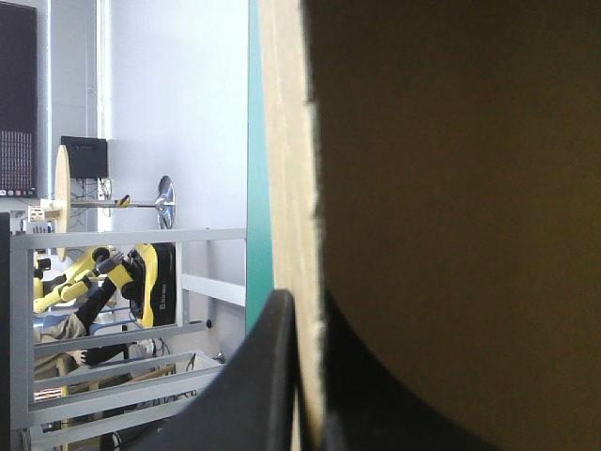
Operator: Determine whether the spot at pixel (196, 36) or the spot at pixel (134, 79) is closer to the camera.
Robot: the spot at pixel (196, 36)
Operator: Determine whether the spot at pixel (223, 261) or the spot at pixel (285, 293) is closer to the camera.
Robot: the spot at pixel (285, 293)
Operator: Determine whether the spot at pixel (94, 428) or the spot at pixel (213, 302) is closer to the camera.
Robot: the spot at pixel (94, 428)
